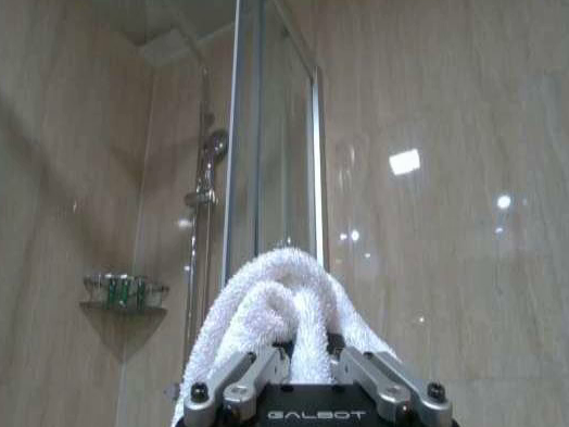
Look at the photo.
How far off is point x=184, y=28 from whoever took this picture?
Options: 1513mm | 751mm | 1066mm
1513mm
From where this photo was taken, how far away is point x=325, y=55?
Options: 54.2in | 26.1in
54.2in
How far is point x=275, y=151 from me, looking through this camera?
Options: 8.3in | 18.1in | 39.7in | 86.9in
39.7in
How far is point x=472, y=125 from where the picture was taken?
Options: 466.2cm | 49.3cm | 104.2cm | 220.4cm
104.2cm
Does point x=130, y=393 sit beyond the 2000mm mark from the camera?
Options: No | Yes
No
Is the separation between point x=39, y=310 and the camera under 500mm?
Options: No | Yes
No
